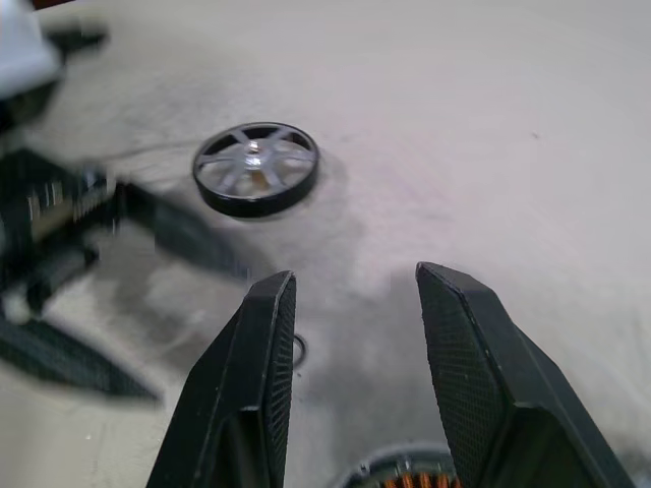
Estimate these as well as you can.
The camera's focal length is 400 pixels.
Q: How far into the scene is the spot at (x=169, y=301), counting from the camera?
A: 22.4 cm
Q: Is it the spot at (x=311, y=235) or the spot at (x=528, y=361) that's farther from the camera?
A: the spot at (x=311, y=235)
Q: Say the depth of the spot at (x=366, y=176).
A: 28.0 cm
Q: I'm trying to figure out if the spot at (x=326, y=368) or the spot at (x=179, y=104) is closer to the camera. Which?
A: the spot at (x=326, y=368)
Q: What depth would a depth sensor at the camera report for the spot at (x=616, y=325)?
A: 19.9 cm
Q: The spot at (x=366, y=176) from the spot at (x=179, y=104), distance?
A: 19.0 cm
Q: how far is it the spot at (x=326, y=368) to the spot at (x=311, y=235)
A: 8.7 cm
